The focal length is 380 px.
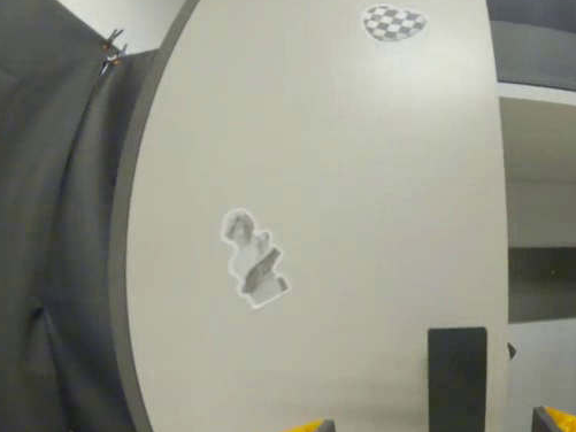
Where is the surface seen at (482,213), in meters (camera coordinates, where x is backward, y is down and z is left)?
(-0.196, -0.003, -0.114)

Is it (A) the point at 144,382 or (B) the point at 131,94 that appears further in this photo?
(B) the point at 131,94

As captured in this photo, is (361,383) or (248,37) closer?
(361,383)

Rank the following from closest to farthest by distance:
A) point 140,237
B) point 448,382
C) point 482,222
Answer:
point 448,382 → point 482,222 → point 140,237

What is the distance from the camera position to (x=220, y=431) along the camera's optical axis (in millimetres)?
219

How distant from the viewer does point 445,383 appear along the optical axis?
0.496 ft

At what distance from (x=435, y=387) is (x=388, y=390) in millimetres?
47

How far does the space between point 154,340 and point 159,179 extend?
0.126m

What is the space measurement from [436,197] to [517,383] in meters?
0.423

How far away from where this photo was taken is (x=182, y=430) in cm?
22.7

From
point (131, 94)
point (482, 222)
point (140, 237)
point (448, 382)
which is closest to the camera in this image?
point (448, 382)

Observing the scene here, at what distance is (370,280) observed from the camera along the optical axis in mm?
207

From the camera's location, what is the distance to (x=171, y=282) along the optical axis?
0.799 feet

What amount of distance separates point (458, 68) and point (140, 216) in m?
0.253

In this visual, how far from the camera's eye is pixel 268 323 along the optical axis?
220mm

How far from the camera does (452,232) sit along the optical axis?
0.199 metres

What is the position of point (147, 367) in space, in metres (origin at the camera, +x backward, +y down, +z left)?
(-0.241, 0.118, 0.115)

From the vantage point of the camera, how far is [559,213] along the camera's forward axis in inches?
16.50

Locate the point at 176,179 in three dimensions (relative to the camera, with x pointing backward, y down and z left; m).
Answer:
(-0.256, -0.029, 0.082)

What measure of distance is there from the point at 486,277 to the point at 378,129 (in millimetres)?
125

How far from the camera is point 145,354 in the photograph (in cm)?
24.3

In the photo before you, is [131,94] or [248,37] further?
[131,94]

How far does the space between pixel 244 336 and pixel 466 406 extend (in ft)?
0.459
